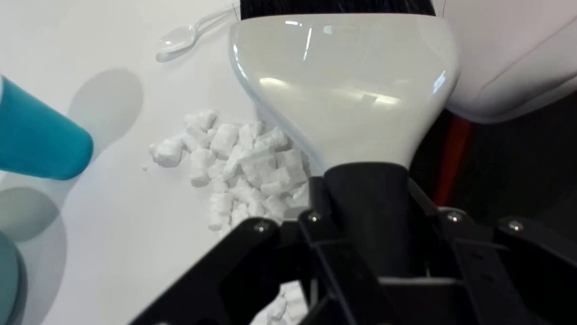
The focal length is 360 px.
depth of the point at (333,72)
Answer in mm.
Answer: Roughly 161 mm.
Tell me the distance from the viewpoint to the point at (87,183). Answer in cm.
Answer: Around 38.2 cm.
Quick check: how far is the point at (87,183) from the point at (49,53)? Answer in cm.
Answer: Close to 20.0 cm.
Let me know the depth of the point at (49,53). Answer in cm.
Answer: Around 45.8 cm.
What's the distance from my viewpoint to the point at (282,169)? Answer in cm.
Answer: 32.6 cm, roughly.
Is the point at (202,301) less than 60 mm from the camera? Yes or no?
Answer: no
